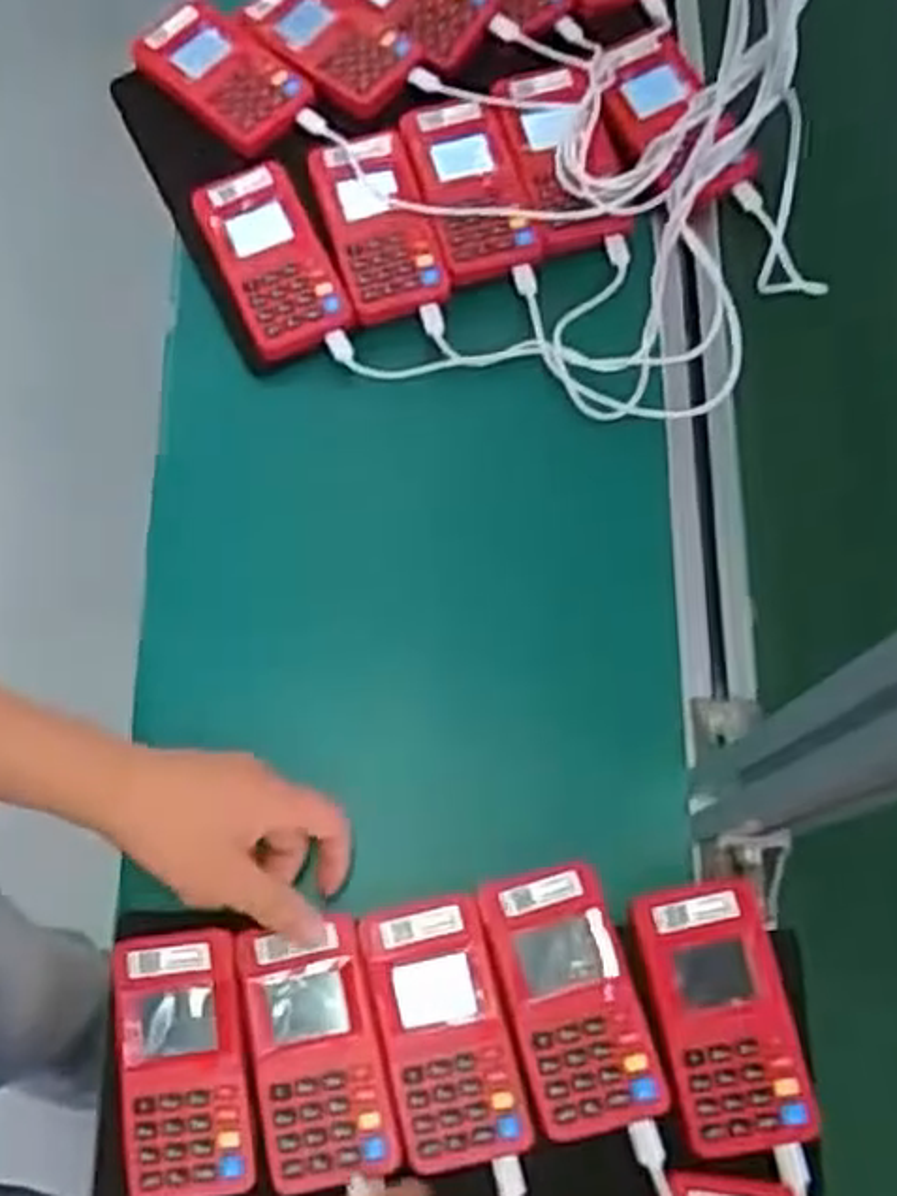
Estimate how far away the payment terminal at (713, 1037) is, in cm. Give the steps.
Opposite edges: (691, 884), (761, 1154)
Actual size: about 13.6 cm
Apparent size = sqrt((761 - 691)^2 + (1154 - 884)^2) = 279 px
Focal length: about 1160 px
Depth = focal length * actual size / apparent size = 1160 * 13.6 / 279 = 56.5 cm
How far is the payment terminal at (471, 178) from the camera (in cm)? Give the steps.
Opposite edges: (452, 102), (525, 296)
Actual size: about 12.7 cm
Apparent size = sqrt((525 - 452)^2 + (296 - 102)^2) = 207 px
Depth = focal length * actual size / apparent size = 1160 * 12.7 / 207 = 71.2 cm
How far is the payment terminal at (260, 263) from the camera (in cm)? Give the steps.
Opposite edges: (239, 173), (309, 353)
Actual size: about 11.9 cm
Apparent size = sqrt((309 - 239)^2 + (353 - 173)^2) = 193 px
Depth = focal length * actual size / apparent size = 1160 * 11.9 / 193 = 71.5 cm
